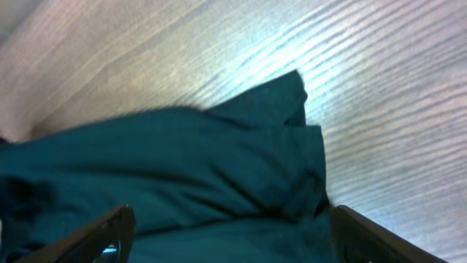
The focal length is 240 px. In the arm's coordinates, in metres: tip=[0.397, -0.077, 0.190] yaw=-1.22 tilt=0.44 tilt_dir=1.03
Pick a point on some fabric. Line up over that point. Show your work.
Fabric: at (214, 171)
Where the gripper would land: (278, 145)
Error right in the image ≈ -0.080 m
Error up in the image ≈ -0.037 m
Image right, in the arm's axes = (cos(yaw), sin(yaw)) = (cos(-1.22), sin(-1.22)) = (0.344, -0.939)
Image up, in the arm's axes = (-sin(yaw), cos(yaw)) = (0.939, 0.344)
Move = error right · image right + error up · image up = -0.080 · (0.344, -0.939) + (-0.037) · (0.939, 0.344) = (-0.062, 0.062) m
New position = tip + move = (0.397, -0.077) + (-0.062, 0.062) = (0.335, -0.015) m
Length of the move = √((-0.062)² + 0.062²) = 0.088 m
Already lined up (within 0.02 m)? 0.088 ≥ 0.02, so no
